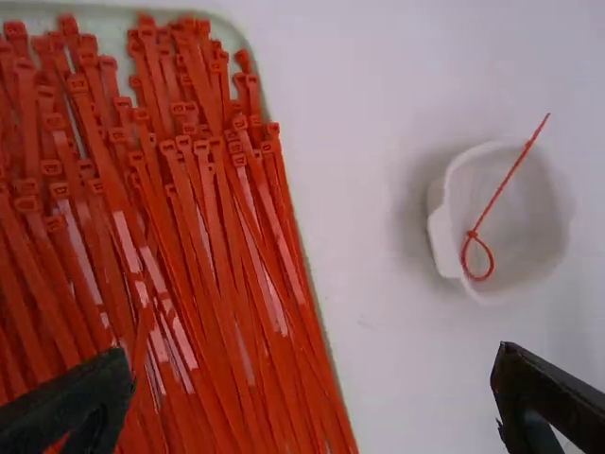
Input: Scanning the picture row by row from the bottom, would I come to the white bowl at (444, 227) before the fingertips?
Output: No.
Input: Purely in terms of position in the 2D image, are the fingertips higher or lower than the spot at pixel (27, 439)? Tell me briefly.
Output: In the 2D image, the fingertips appear higher than the spot at pixel (27, 439).
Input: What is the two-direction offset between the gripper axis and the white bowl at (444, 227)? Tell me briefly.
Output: It's 11.0 cm to the right and 5.8 cm down.
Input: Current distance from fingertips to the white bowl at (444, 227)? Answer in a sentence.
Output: The Euclidean distance from the gripper fingertips to the white bowl at (444, 227) is 23.8 cm.
